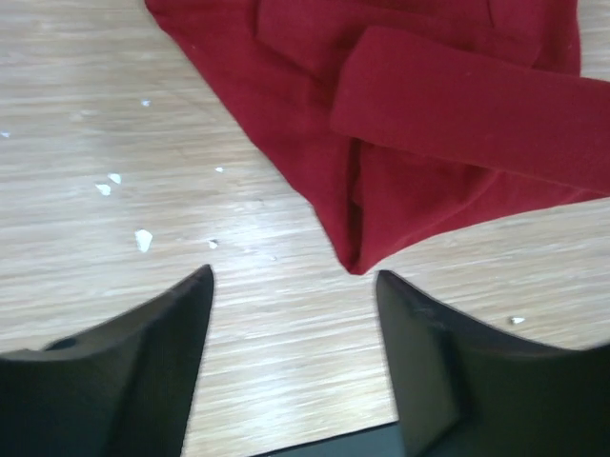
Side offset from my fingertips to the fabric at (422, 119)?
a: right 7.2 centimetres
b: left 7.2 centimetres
a

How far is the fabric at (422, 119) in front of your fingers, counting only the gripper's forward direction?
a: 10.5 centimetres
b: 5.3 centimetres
a

